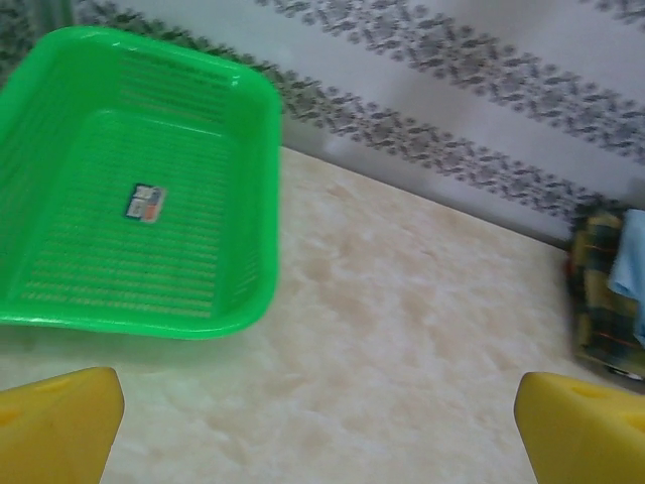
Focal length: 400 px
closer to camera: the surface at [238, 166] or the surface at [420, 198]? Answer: surface at [238, 166]
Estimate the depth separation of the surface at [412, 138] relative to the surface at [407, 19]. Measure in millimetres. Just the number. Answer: 121
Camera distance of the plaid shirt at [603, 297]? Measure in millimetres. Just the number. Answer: 524
